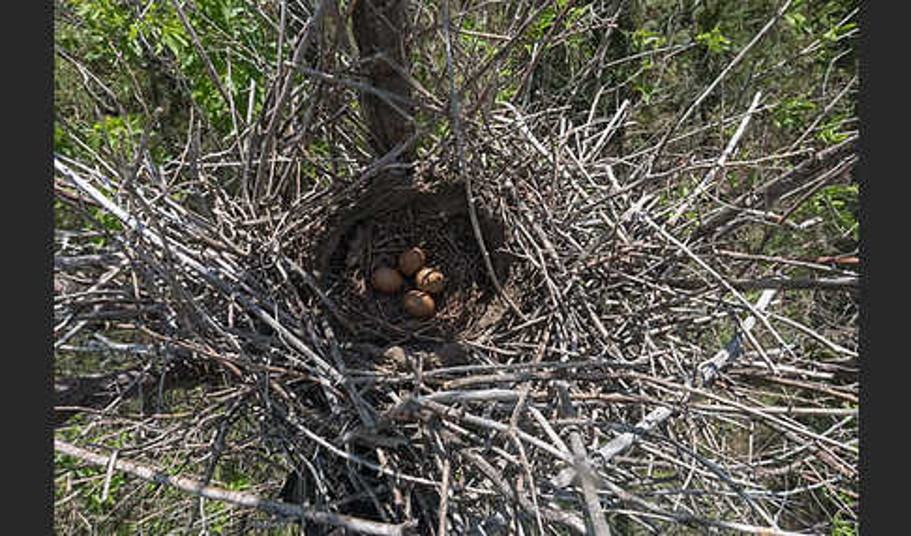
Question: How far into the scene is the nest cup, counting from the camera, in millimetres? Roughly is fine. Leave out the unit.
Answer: 883

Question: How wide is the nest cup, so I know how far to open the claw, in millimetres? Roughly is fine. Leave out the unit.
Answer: 190

